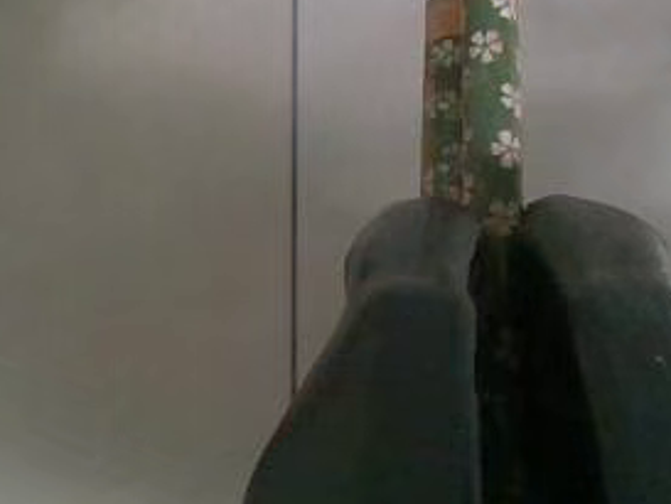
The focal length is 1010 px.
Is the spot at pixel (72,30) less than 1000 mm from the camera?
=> yes
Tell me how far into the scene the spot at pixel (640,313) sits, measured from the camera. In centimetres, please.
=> 7.1 cm
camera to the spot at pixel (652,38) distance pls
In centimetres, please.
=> 66.5 cm
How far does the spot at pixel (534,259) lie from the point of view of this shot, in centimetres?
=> 8.6 cm
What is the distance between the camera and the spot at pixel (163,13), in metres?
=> 0.691 m
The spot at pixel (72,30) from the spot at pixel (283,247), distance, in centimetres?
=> 21.1 cm
